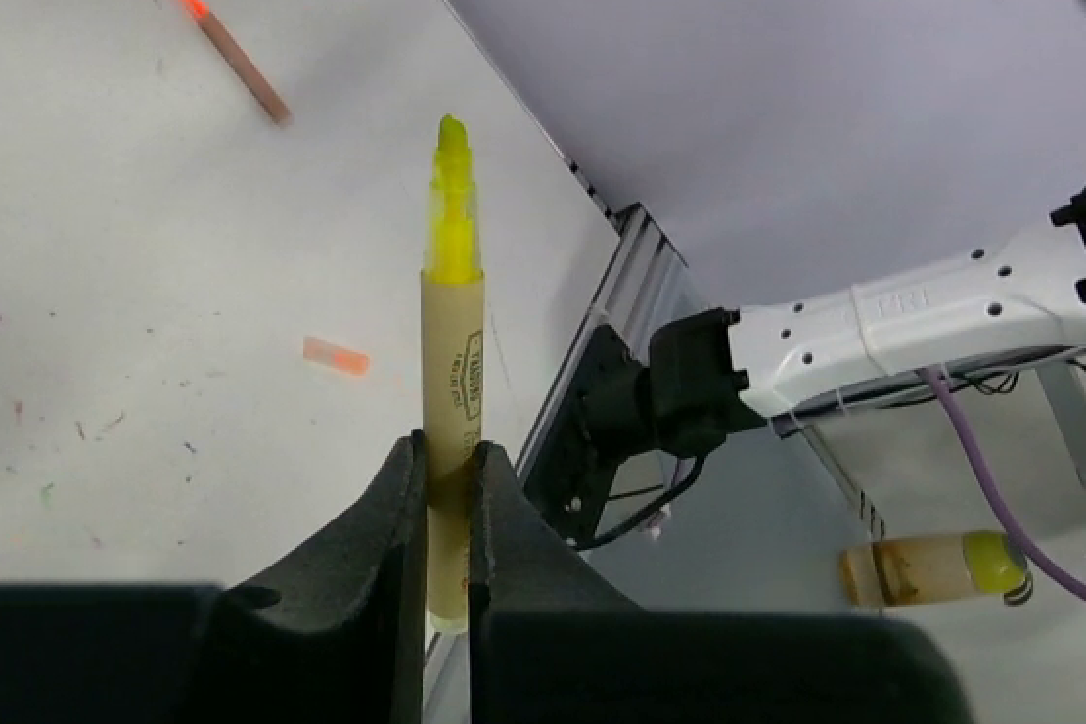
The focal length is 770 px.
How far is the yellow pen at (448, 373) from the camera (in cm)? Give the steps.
Actual size ≈ 1.0 cm
Endpoints: (423, 373), (482, 373)
Apparent size = 482 - 423 = 59 px
Depth = focal length * actual size / apparent size = 770 * 1.0 / 59 = 13.1 cm
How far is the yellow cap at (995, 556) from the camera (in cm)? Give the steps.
Actual size ≈ 6.2 cm
Endpoints: (995, 533), (995, 593)
Apparent size = 593 - 533 = 60 px
Depth = focal length * actual size / apparent size = 770 * 6.2 / 60 = 79.6 cm
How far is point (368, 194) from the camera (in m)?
0.53
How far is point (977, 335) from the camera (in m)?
0.42
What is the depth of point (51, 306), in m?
0.36
